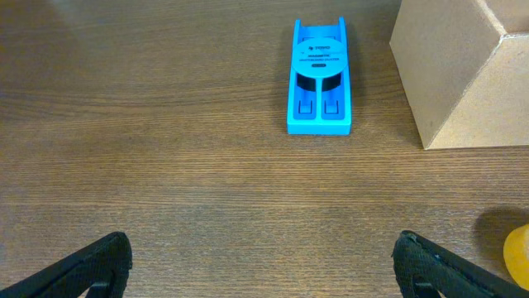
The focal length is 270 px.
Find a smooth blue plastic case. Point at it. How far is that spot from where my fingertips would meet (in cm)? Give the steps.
Where the fingertips would meet: pixel (262, 244), depth ≈ 9.5 cm
Smooth blue plastic case: pixel (320, 103), depth ≈ 22.6 cm
Ahead = object depth − fingertip depth = 22.6 − 9.5 = 13.1 cm
Right of the fingertips ≈ 4.7 cm
Down from the fingertips ≈ -7.2 cm
Straight-line distance = √(ahead² + right² + down²) = √(13.1² + 4.7² + (-7.2)²) = 15.7 cm
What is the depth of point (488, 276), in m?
0.062
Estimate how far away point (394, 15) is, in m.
0.304
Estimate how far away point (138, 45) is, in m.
0.346
